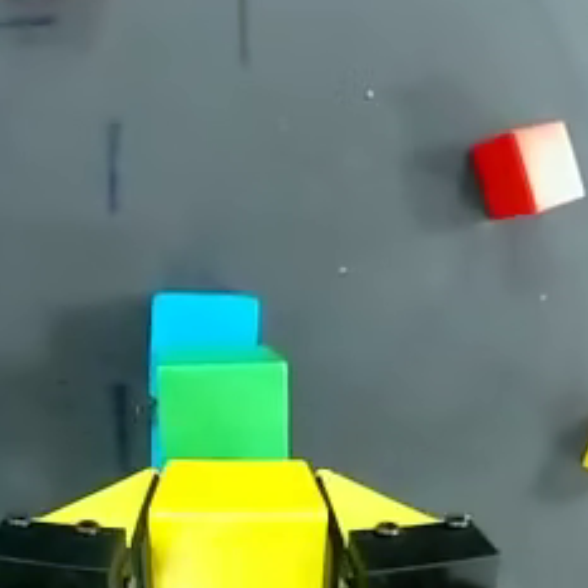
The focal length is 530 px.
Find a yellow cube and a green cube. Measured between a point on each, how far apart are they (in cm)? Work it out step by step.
Yellow cube: at (238, 528), depth ≈ 8.3 cm
Green cube: at (220, 397), depth ≈ 11.9 cm
Offset in the image plane ≈ 1.6 cm
Depth offset = 11.9 - 8.3 = 3.6 cm
Total distance = √(offset in the image plane² + depth offset²) = √(1.6² + 3.6²) = 3.9 cm
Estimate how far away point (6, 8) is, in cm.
17.0
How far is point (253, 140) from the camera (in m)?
0.181
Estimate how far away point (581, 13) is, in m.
0.205
